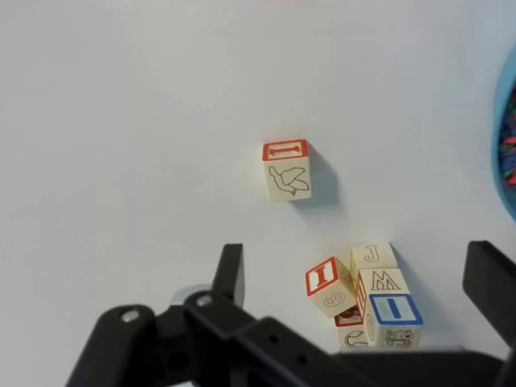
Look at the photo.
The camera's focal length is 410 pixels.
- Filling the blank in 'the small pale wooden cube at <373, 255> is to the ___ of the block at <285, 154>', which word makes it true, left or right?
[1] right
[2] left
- [1] right
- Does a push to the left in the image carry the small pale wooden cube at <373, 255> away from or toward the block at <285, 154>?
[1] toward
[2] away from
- [1] toward
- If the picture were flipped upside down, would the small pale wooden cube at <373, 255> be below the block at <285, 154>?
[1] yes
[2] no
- [2] no
